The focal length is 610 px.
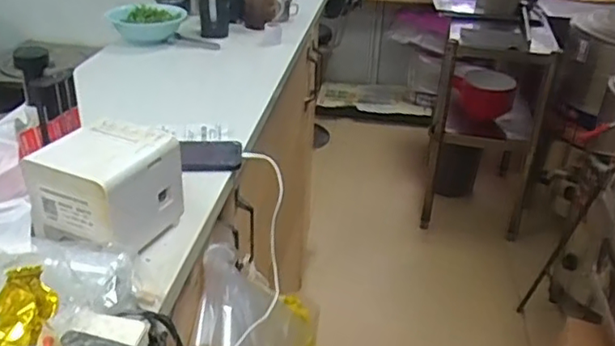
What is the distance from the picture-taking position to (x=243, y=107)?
4.733 ft

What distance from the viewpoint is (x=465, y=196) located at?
2666 millimetres

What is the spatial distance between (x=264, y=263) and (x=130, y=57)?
0.59m

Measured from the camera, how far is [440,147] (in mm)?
2307

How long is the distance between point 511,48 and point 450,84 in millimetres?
325

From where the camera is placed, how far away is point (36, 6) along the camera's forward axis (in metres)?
1.91

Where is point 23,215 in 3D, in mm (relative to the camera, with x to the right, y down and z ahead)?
(-285, 43, 608)

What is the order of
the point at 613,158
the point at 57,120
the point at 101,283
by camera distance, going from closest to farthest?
the point at 101,283 < the point at 57,120 < the point at 613,158

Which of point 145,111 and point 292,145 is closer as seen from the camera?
point 145,111

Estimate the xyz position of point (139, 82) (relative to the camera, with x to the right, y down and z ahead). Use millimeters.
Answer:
(-377, -203, 1362)

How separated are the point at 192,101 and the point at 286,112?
11.83 inches

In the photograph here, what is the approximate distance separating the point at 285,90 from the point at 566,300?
50.07 inches

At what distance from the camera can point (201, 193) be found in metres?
0.76

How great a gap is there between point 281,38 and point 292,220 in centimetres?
85.8

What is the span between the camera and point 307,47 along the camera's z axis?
4.957 ft

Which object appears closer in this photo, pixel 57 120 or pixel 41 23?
pixel 57 120

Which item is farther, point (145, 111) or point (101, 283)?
point (145, 111)

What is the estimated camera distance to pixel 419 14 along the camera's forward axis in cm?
258.1

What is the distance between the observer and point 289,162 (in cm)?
183.9

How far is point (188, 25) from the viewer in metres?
1.39

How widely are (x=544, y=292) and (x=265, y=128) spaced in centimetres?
113.0

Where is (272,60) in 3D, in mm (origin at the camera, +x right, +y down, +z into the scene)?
(-77, -248, 1333)

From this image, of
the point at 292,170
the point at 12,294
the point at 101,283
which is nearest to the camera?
the point at 12,294
